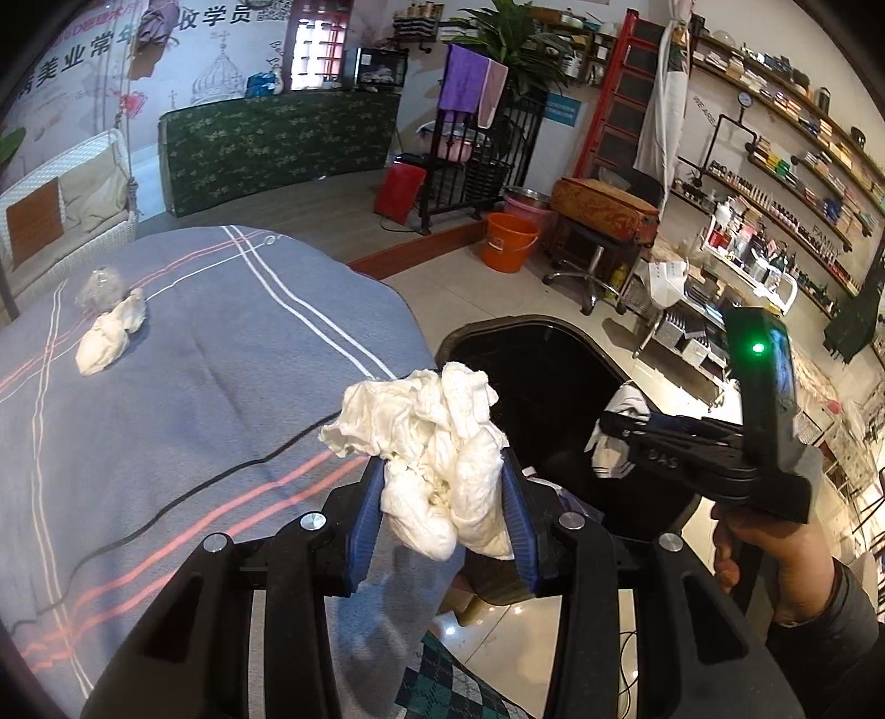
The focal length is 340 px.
<question>How wide is the orange bucket from the gripper's point of view? Say it as you would aloud.</question>
<answer>Ten inches</answer>
<question>Quick one: the black trash bin or the red bag, which is farther out from the camera?</question>
<answer>The red bag</answer>
<question>Please compute the straight-line distance between the brown case near (x=603, y=210) and the crumpled white tissue wad near (x=437, y=443). Say it as you would aloud.</question>
<answer>Sixty-two inches</answer>
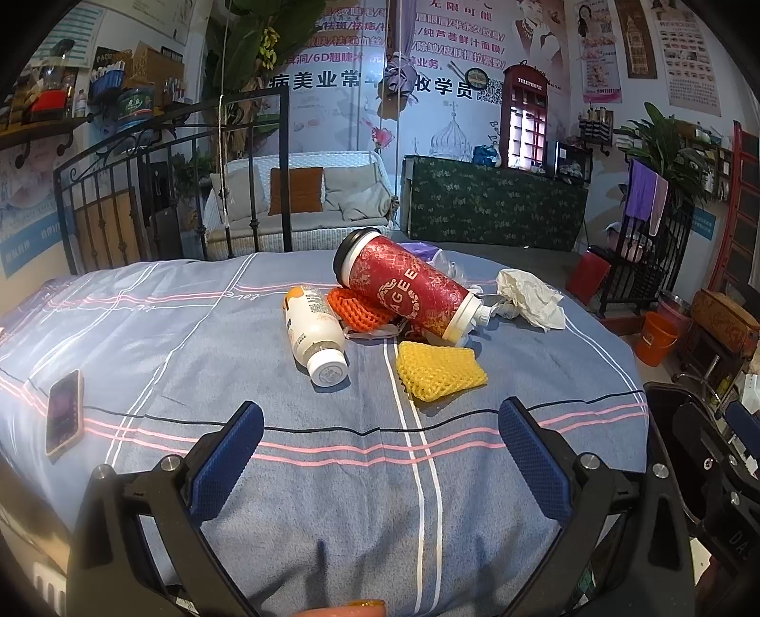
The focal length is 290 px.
<question>Please compute the straight-line distance between the white plastic bottle near (x=316, y=332) and the bed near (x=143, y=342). Say it as you would aloud.</question>
<answer>Twelve inches</answer>
